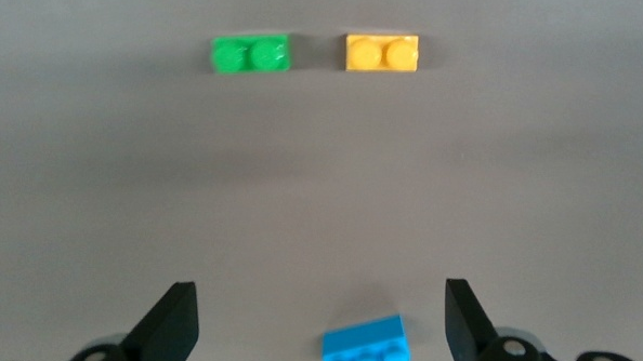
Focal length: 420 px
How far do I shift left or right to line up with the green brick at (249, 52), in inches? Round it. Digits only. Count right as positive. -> -3
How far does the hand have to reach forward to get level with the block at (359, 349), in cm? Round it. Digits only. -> 28
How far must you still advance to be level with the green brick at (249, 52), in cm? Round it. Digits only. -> 20
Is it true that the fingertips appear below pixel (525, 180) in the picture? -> yes
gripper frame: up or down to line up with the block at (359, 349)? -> down
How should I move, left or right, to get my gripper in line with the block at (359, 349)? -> right
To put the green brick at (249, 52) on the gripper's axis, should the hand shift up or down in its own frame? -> up
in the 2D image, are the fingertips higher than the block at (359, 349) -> yes
